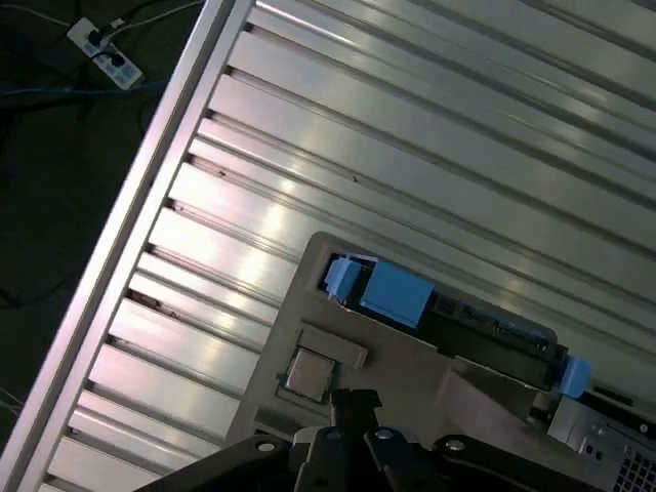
The spot at (607, 341) lies at roughly 13 inches from the camera.
The distance between the lens and the disk at (492, 329) is 7 inches.
The 3D distance between the spot at (607, 341) and the disk at (492, 329) comes to 9 inches.
